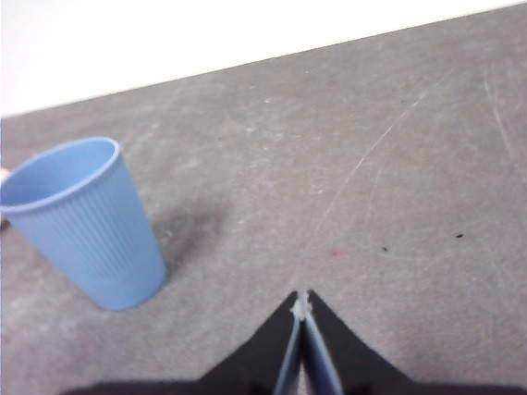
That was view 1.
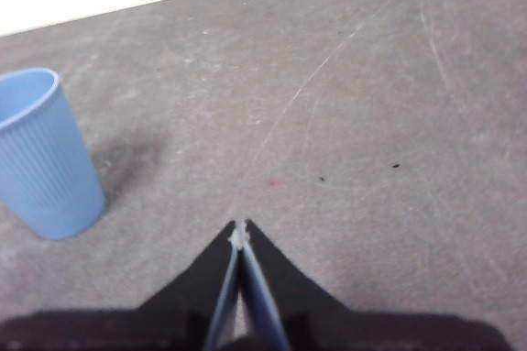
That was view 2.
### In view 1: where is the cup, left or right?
left

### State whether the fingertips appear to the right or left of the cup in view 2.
right

